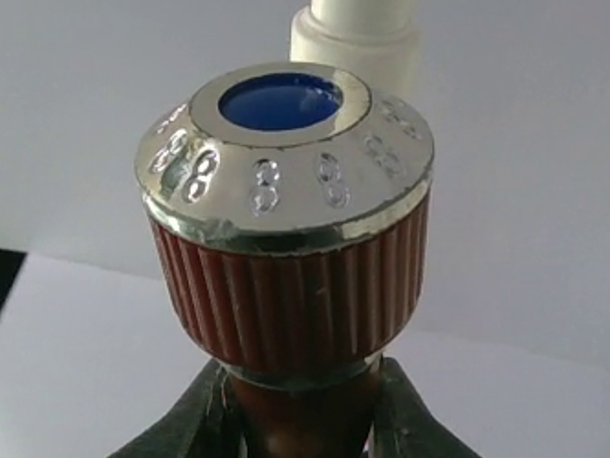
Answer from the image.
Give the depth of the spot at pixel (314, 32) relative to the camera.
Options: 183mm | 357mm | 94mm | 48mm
183mm
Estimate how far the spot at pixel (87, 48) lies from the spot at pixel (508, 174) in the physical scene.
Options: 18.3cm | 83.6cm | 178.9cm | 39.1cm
39.1cm
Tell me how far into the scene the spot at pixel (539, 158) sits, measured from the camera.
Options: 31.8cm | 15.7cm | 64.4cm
64.4cm
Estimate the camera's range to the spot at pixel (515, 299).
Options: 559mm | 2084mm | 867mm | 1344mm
867mm
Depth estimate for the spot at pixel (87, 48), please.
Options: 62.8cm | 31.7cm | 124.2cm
62.8cm
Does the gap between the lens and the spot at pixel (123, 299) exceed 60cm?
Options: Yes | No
Yes
